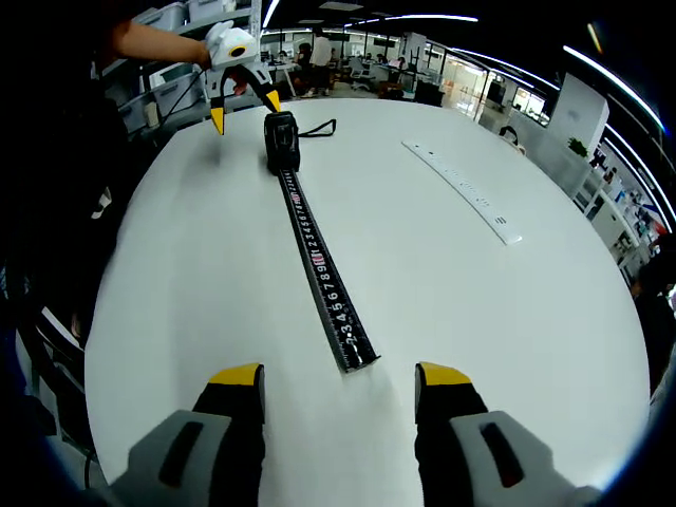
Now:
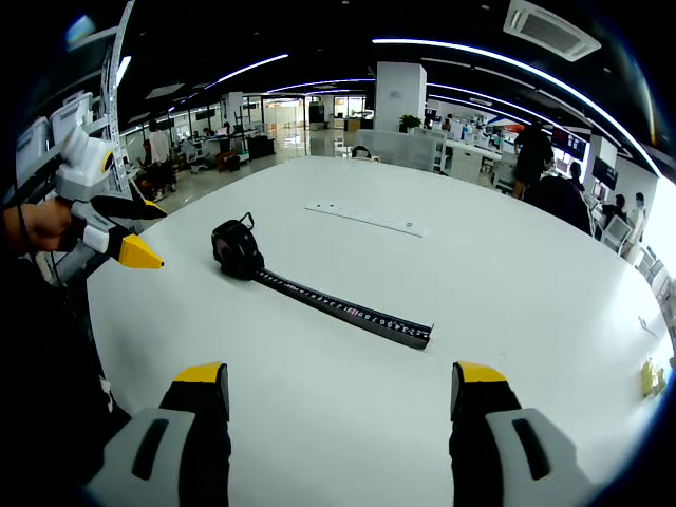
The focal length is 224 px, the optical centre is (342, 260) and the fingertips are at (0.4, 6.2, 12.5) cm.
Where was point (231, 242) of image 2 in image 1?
[270, 128]
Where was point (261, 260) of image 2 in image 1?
[296, 161]
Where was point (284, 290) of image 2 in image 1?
[287, 199]
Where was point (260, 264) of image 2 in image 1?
[293, 165]
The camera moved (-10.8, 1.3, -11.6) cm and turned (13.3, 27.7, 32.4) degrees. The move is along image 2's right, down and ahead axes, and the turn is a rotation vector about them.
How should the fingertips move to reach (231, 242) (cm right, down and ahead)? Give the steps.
Same point in image 1: (270, 128)
Lens distortion: too large to triangulate
Estimated depth ≈ 30.6 cm
Right of the camera ≈ -16.5 cm
Down from the camera ≈ -2.8 cm
Offset = (right, down, depth) − fingertips = (-16.5, -2.8, 30.6) − (0.4, 6.2, 12.5) = (-16.9, -9.0, 18.1) cm
Would the fingertips close on that exact spot? no
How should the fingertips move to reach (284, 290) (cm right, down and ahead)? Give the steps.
Same point in image 1: (287, 199)
Lens distortion: small
With the camera's turn undone = (287, 199) rotated by (-13.3, -27.7, -32.4) degrees = (134, 327)
Disparity in x = 134 − 284 = -150 px
Pixels from centre = 134 − 342 = -208 px
Depth = (focal length × move right − pixels from centre × move ahead) / disparity = (224 × (-10.8) − (-208) × (-11.6)) / (-150) = (-2419.2 − 2412.8) / (-150) = -4832 / (-150) = 32.2 cm
Right of the camera ≈ -8.5 cm
Down from the camera ≈ 4.5 cm
Offset = (right, down, depth) − fingertips = (-8.5, 4.5, 32.2) − (0.4, 6.2, 12.5) = (-8.9, -1.7, 19.7) cm
Would the fingertips close on that exact spot? no
